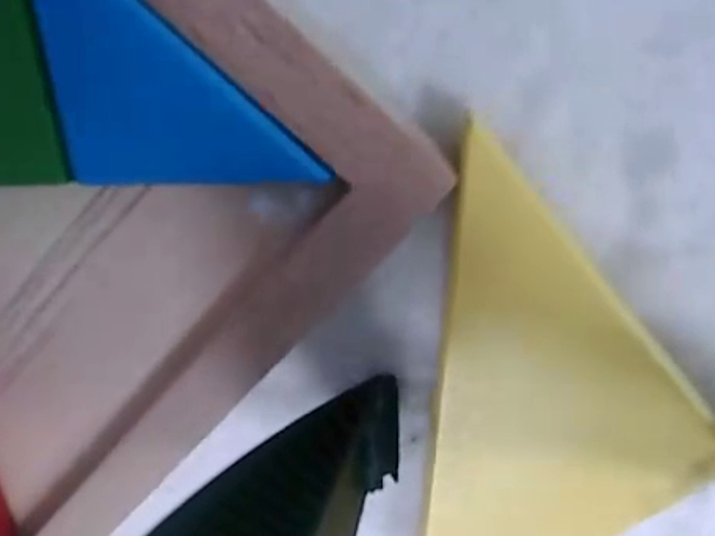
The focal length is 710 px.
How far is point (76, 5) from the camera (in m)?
0.10
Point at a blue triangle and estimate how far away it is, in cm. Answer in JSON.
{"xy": [151, 115], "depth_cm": 10.1}
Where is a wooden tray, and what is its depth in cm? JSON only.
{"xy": [113, 318], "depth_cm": 12.1}
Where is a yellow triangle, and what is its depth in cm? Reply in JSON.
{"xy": [573, 430], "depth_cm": 12.9}
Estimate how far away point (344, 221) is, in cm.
10.9
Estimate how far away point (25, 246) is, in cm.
11.6
